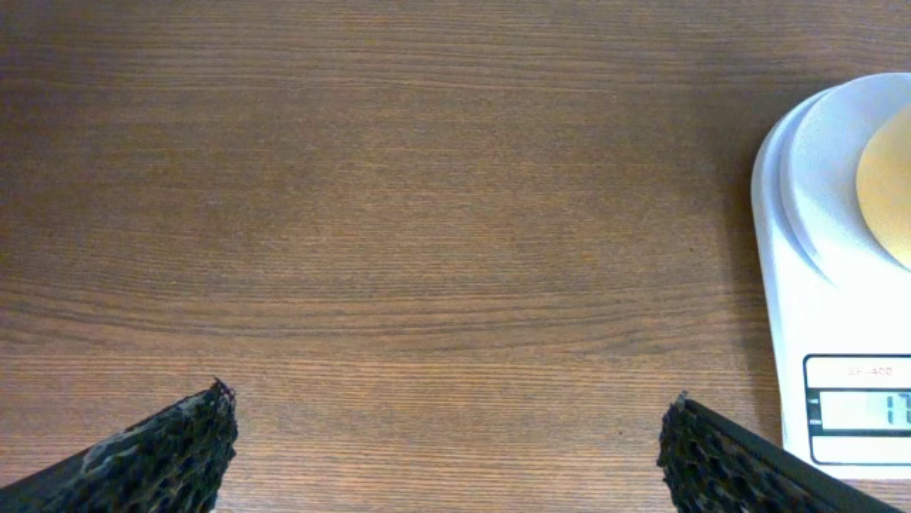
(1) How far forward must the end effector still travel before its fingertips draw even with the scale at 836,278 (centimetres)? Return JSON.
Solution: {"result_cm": 14}
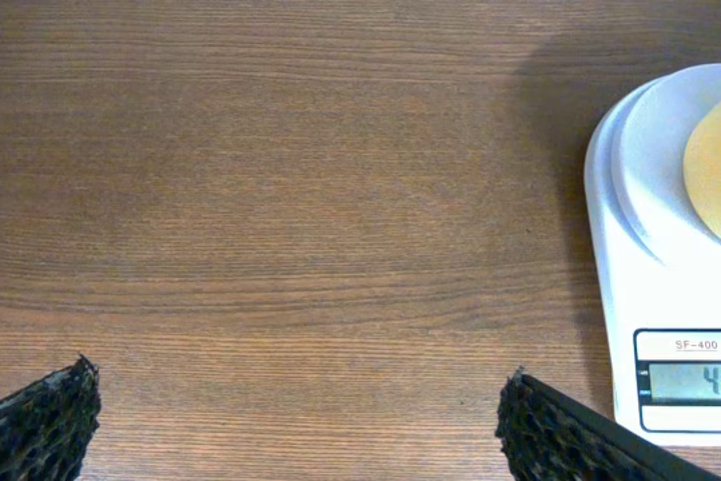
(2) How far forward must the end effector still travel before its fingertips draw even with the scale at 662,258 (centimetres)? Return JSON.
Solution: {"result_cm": 14}
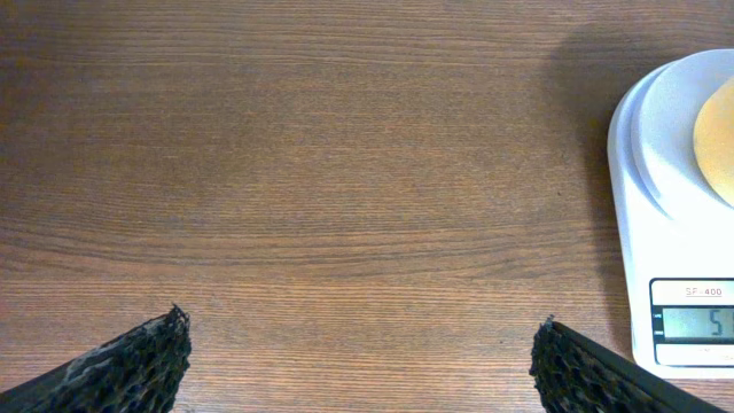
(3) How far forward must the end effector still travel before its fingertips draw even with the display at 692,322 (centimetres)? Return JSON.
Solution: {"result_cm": 11}
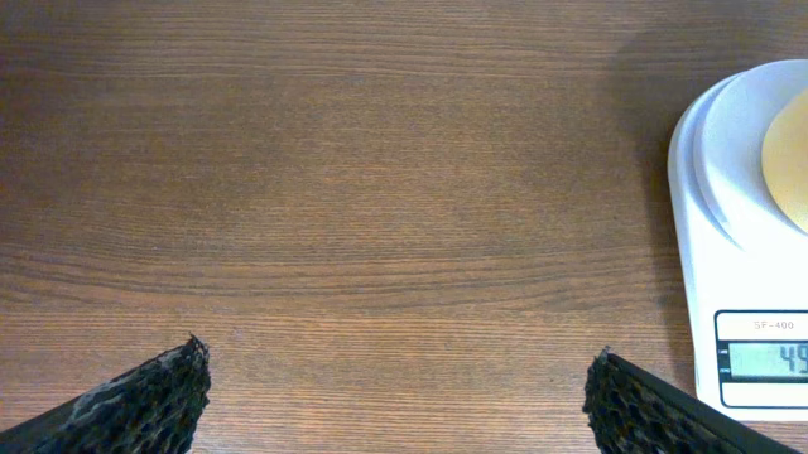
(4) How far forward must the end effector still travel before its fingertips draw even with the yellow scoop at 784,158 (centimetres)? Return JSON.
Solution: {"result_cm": 14}
